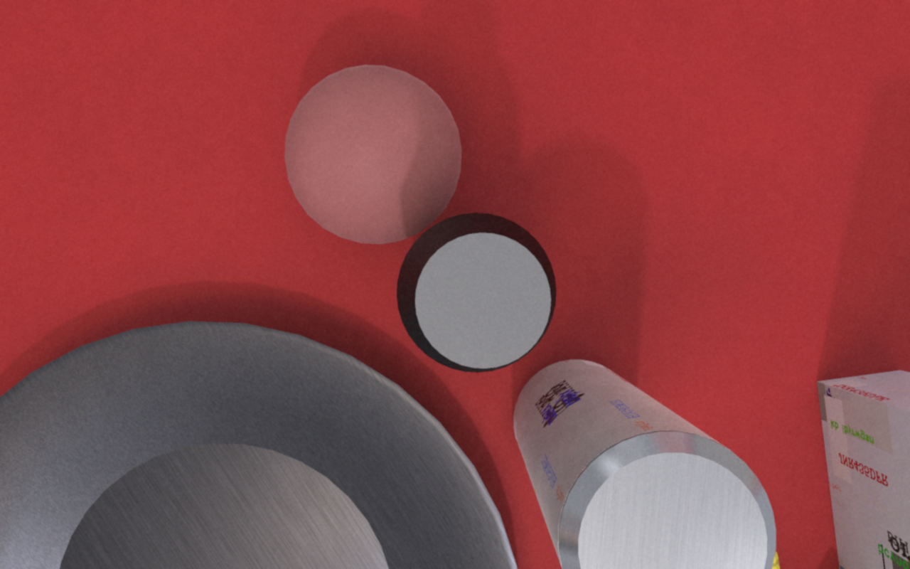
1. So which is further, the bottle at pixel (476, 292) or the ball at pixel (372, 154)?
The ball.
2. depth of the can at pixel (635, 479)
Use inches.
6.3in.
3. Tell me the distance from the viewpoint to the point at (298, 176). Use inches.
9.4in.
